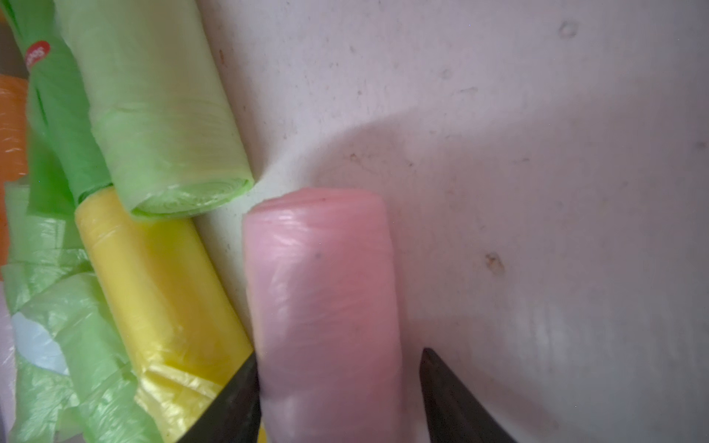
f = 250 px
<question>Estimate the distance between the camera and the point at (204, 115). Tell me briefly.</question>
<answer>9.9 centimeters from the camera.</answer>
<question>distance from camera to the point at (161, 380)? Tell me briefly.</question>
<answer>About 10.5 centimeters from the camera.</answer>
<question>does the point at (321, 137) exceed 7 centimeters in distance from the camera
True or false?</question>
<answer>true</answer>
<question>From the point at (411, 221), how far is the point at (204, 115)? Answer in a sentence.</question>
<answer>It's about 9.1 centimeters.</answer>
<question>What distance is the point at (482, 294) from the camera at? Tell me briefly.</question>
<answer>Roughly 9.1 centimeters from the viewpoint.</answer>
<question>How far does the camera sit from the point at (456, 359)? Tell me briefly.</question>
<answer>Estimated at 9.6 centimeters.</answer>
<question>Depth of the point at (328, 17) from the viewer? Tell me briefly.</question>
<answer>Roughly 10.1 centimeters.</answer>
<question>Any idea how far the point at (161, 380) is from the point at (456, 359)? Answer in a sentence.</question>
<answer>I get 12.1 centimeters.</answer>
